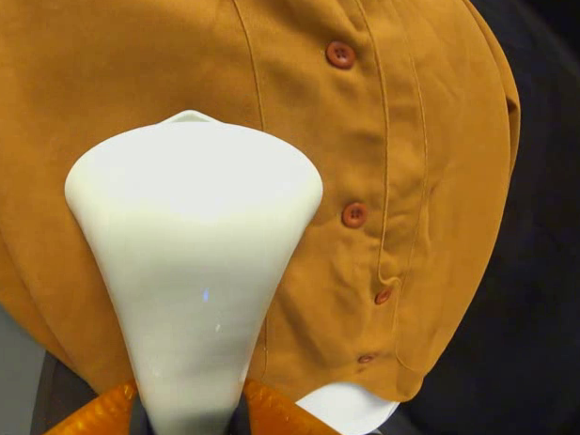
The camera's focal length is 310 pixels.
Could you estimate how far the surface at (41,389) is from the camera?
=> 10.8 cm
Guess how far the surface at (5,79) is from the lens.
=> 7.8 cm
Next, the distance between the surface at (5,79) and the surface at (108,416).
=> 17.3 cm
